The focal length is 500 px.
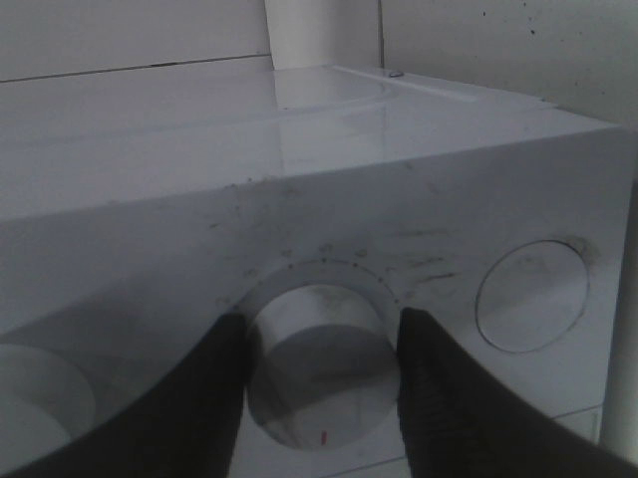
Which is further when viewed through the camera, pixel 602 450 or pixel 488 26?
pixel 488 26

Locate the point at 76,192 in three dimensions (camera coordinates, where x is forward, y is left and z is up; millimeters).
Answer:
(118, 57, 6)

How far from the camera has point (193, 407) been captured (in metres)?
0.077

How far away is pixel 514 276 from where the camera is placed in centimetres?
13.9

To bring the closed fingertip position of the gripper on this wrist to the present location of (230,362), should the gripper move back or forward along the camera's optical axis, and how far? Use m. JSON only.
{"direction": "back", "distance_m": 0.021}

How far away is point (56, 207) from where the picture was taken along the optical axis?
0.110 m

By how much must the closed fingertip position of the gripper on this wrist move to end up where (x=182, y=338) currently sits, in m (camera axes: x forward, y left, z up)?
(0.004, 0.034, 0.002)

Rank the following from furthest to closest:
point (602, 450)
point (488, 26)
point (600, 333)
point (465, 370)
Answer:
point (488, 26) → point (600, 333) → point (465, 370) → point (602, 450)

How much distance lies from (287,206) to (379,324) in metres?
0.035

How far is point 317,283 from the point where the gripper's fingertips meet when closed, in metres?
0.016

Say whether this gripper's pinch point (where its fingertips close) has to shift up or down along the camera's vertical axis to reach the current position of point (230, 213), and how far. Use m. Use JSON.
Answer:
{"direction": "up", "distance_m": 0.033}

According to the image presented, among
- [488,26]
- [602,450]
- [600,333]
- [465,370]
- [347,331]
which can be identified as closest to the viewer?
[602,450]

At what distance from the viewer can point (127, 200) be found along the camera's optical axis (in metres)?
0.111

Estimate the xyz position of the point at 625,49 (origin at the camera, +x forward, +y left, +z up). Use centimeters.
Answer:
(15.5, -9.5, 5.3)

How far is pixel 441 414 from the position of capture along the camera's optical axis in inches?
3.36

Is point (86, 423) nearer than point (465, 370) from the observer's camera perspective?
No

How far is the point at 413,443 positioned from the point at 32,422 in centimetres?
8.0

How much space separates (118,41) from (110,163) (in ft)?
2.588

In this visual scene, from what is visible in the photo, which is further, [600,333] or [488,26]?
[488,26]

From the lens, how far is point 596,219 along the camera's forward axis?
5.47 inches

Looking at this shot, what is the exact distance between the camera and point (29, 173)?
13.7cm

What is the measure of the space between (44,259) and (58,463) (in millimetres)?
62

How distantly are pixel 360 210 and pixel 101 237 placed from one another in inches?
2.38

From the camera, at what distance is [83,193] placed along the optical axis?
4.60 inches

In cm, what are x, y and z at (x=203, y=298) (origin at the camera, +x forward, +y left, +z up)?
(12.2, 2.8, -1.9)

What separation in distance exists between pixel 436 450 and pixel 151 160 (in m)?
0.102

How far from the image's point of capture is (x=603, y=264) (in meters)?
0.144
